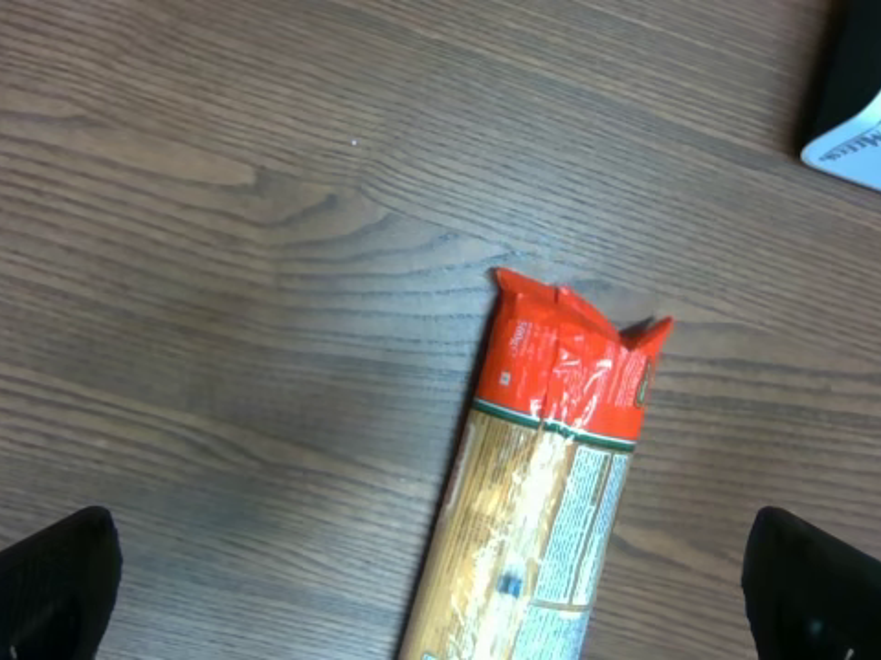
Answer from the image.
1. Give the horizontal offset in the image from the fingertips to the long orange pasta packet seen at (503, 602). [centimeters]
For the fingers to line up with the long orange pasta packet, the hand should shift 3.8 centimetres right.
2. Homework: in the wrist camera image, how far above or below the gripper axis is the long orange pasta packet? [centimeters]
In the gripper's own frame, the long orange pasta packet's up/down displacement from the approach line is 16.0 centimetres down.
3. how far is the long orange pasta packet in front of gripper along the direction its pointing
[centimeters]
Looking down the gripper's axis, the fingertips are behind the long orange pasta packet by 12.1 centimetres.
